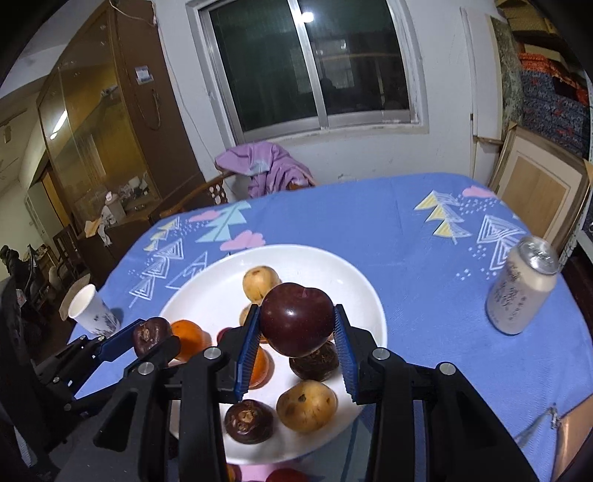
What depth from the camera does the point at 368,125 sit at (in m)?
1.097

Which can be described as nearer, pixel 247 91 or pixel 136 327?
pixel 136 327

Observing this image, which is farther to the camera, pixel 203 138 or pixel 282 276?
pixel 203 138

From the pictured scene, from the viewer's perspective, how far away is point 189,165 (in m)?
1.217

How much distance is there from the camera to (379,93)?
39.17 inches

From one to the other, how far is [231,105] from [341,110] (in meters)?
0.669

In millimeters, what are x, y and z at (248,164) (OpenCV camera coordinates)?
(-232, -414, 991)

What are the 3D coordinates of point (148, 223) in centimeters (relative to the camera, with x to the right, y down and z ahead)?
(-71.2, -14.0, 91.1)

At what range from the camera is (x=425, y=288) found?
236mm

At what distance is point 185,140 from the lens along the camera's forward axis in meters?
1.152

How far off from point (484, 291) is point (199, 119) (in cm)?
147.9

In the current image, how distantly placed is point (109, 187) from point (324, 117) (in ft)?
5.359

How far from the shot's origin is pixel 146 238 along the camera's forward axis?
20.44 inches

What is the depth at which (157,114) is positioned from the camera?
34.76 inches

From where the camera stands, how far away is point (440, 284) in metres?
0.235

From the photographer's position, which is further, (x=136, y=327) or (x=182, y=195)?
(x=182, y=195)

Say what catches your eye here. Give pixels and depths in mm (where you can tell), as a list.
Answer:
- dark red plum (297,318): 107 mm
- drink can (521,284)

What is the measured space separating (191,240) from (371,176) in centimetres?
107.2
